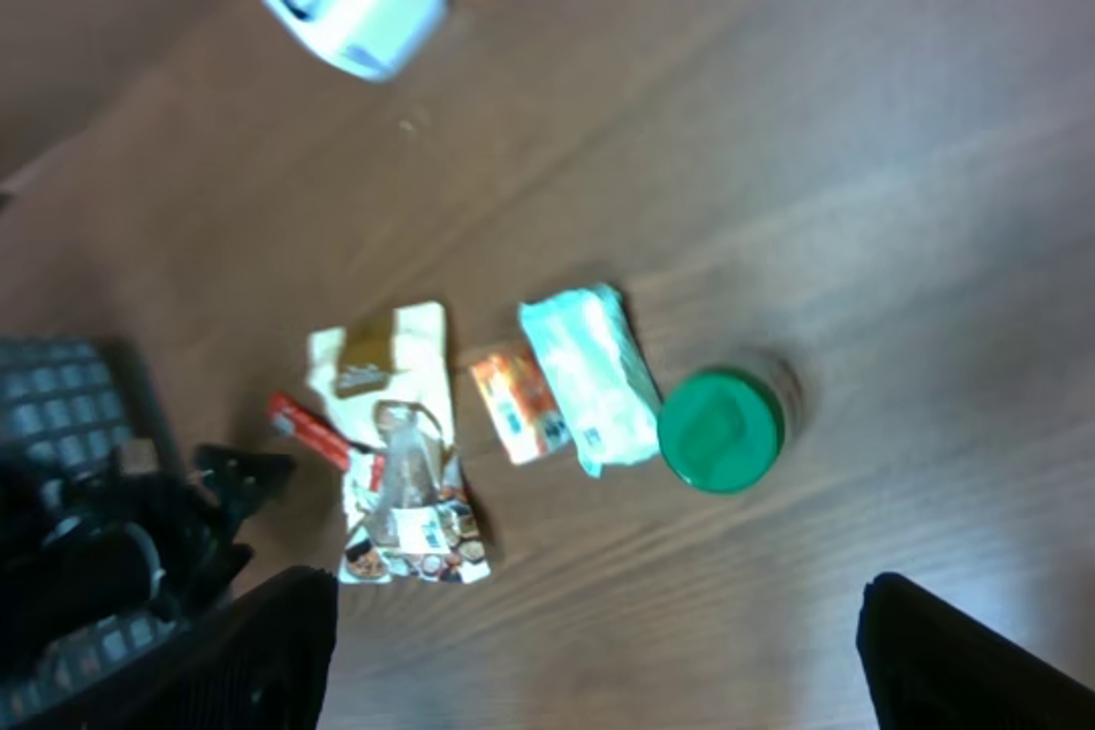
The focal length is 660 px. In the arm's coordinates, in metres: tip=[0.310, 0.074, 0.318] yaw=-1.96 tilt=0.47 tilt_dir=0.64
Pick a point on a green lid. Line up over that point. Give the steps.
Green lid: at (720, 414)
Going straight down, the gripper lands at: (826, 322)
Error right in the picture ≈ -0.043 m
Error up in the picture ≈ -0.040 m
Picture right, in the arm's axes = (cos(yaw), sin(yaw)) = (cos(-1.96), sin(-1.96)) = (-0.379, -0.925)
Picture up, in the arm's axes = (-sin(yaw), cos(yaw)) = (0.925, -0.379)
Move = error right × picture right + error up × picture up = -0.043 × (-0.379, -0.925) + (-0.040) × (0.925, -0.379) = (-0.021, 0.055) m
New position = tip + move = (0.310, 0.074) + (-0.021, 0.055) = (0.289, 0.129) m
Distance to move = √((-0.021)² + 0.055²) = 0.059 m
Lined up to begin with (within 0.02 m)? 0.059 ≥ 0.02, so no
